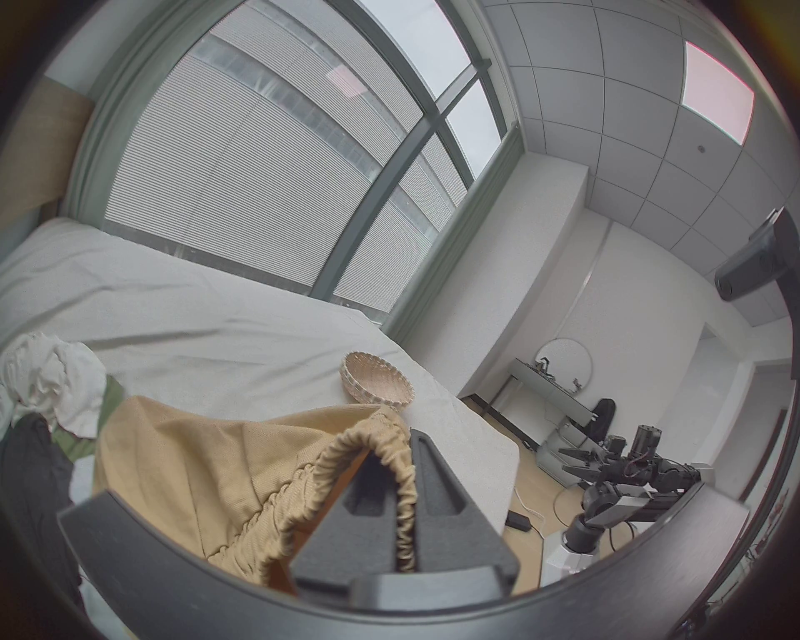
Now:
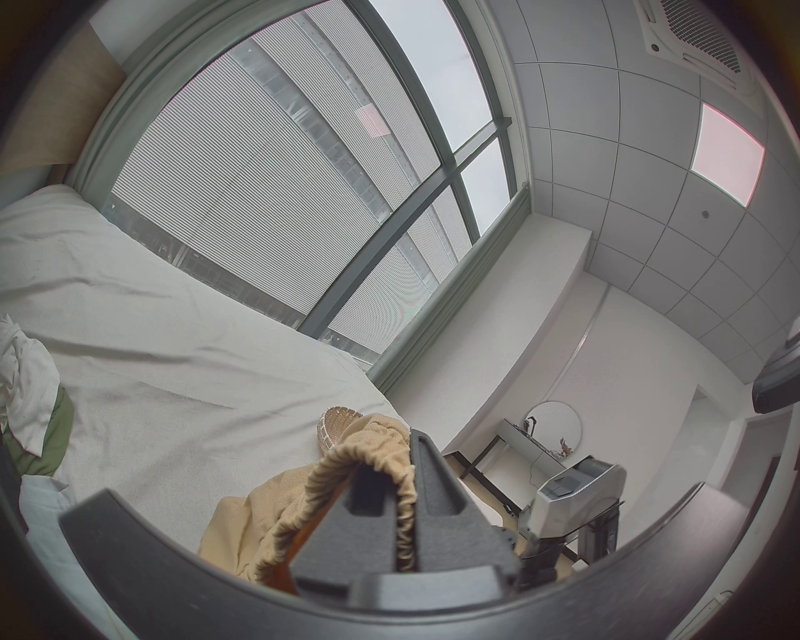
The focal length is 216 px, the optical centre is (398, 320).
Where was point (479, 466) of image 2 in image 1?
[495, 405]
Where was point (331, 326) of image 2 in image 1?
[337, 293]
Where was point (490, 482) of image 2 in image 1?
[507, 420]
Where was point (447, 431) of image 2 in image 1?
[461, 375]
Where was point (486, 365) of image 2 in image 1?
[492, 307]
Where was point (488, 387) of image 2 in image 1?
[497, 328]
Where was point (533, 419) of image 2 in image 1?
[545, 360]
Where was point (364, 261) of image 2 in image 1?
[361, 219]
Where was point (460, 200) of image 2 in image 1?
[448, 146]
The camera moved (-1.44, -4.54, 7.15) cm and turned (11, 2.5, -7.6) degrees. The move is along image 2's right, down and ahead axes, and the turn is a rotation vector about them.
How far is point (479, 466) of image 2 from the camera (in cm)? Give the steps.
In image 1: (495, 405)
Lens distortion: too large to triangulate
Depth by eye ≈ 206.7 cm
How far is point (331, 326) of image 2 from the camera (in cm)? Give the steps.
In image 1: (337, 293)
Lens distortion: small
Corrected for the turn = (337, 293) rotated by (-11, -2.5, 7.6) degrees = (329, 326)
Disparity in x = 329 − 331 = -2 px, too small to triangulate
Depth by eye ≈ 145.9 cm
